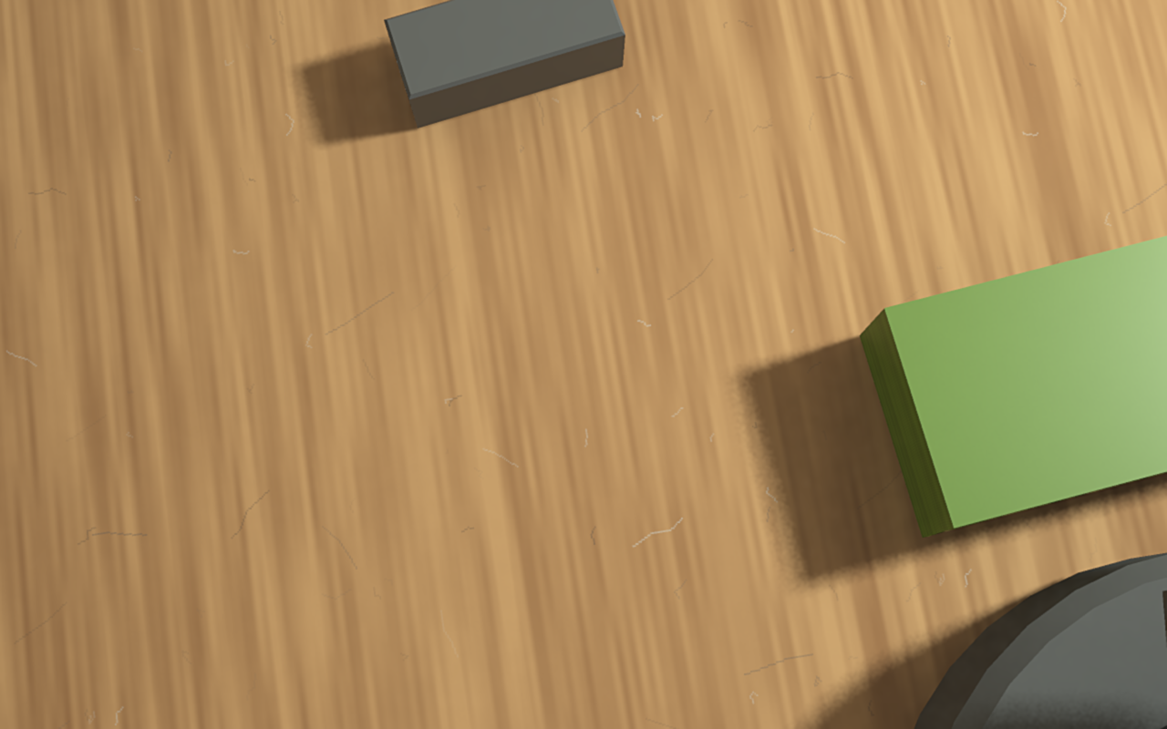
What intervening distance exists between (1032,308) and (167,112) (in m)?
0.202

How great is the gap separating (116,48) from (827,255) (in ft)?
0.577

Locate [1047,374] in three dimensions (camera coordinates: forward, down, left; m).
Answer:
(0.281, 0.002, -0.097)

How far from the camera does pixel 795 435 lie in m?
0.304

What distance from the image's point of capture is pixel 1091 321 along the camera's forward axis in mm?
283

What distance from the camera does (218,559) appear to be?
298mm

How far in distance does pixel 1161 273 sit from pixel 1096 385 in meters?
0.029

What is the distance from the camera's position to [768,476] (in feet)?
0.992

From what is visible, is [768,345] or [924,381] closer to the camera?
[924,381]

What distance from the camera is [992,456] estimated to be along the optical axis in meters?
0.277

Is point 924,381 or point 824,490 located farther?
point 824,490

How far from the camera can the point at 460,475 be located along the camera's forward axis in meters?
0.302

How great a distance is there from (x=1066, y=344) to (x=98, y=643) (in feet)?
0.713

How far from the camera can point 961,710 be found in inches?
10.31

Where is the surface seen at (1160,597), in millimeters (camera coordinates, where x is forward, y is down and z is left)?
(263, 45, -112)

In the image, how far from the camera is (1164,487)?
30.2cm

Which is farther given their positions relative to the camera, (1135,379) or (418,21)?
(418,21)

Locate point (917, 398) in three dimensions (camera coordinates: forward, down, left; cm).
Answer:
(28.0, 0.7, -6.9)

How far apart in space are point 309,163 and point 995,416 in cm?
16.5

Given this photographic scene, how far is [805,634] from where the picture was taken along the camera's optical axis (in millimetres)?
295

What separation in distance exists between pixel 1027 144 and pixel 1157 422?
0.251 ft
